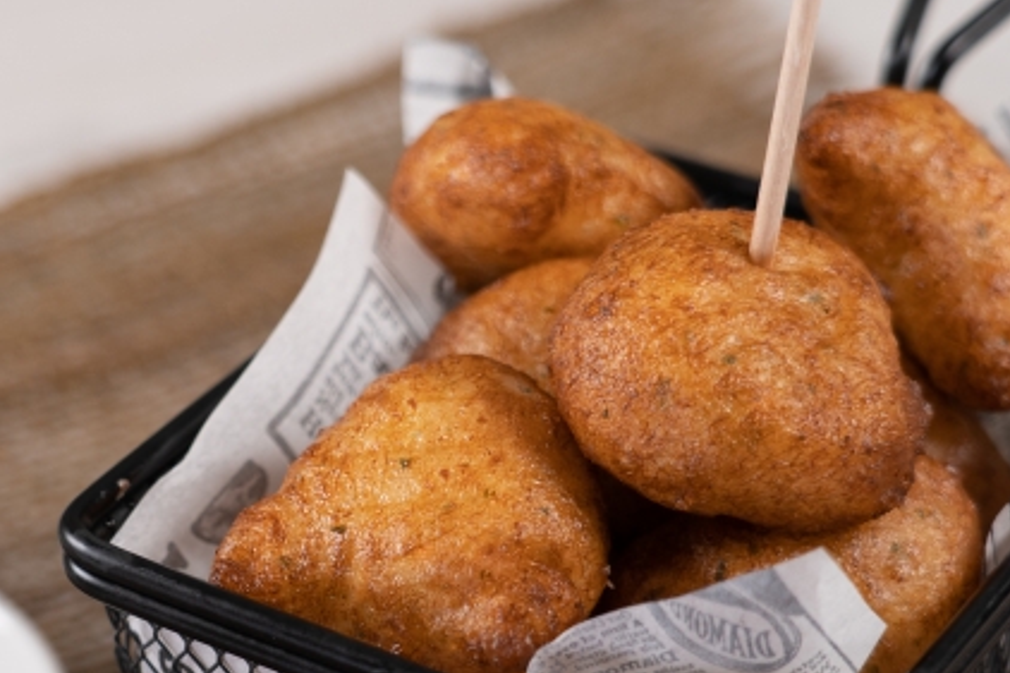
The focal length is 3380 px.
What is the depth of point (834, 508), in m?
0.35
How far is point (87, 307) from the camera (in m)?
0.57
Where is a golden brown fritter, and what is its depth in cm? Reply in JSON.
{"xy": [434, 525], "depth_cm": 35.7}
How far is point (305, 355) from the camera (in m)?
0.39
